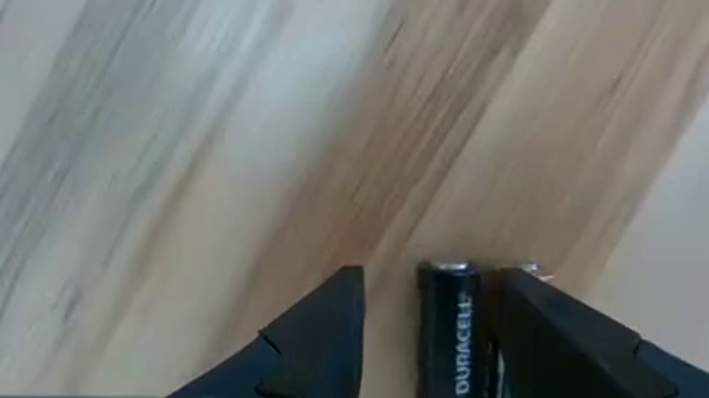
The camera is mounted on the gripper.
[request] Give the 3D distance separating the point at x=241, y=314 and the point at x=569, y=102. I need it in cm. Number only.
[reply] 9.0
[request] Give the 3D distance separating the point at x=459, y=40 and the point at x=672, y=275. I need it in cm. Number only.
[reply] 7.7
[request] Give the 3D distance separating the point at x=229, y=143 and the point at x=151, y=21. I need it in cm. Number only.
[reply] 3.1
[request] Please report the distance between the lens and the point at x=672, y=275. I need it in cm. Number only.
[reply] 13.1
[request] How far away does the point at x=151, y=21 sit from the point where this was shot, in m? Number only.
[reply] 0.122
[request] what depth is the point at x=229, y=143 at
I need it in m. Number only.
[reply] 0.126
